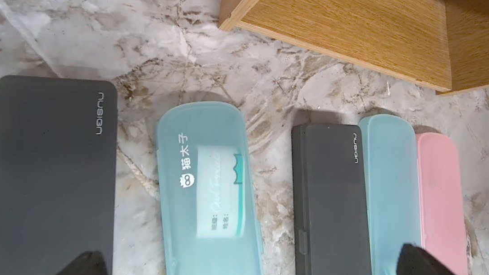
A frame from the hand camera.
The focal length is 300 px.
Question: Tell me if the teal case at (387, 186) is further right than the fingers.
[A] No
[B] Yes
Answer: [B] Yes

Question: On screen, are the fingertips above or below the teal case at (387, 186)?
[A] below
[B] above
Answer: [A] below

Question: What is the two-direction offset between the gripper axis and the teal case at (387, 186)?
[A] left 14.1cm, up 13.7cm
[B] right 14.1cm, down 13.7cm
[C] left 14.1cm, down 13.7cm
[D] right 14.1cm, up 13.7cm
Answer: [B] right 14.1cm, down 13.7cm

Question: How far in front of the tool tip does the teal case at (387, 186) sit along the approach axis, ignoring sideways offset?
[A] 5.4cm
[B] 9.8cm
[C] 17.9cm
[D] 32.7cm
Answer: [C] 17.9cm

